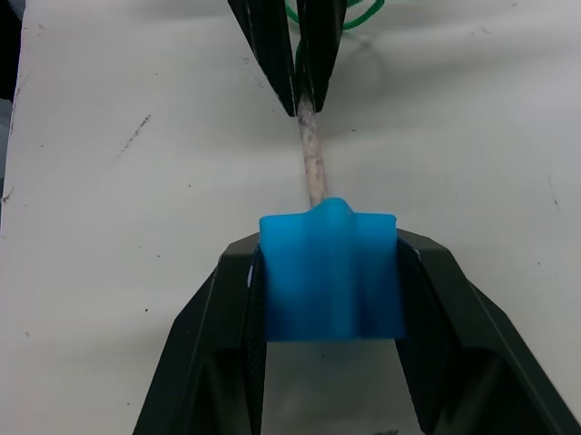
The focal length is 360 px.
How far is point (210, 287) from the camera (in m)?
0.069
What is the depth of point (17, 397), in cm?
9.2
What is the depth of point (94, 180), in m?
0.112
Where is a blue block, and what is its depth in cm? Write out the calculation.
Location: (331, 285)
Opposite edges: (327, 199), (335, 339)
Size in the image = √((335 - 327)² + (339 - 199)²) = 140 px
Real size ≈ 3.0 cm
Distance from the camera = focal length × real size / size in the image = 360 × 3.0 / 140 = 7.7 cm
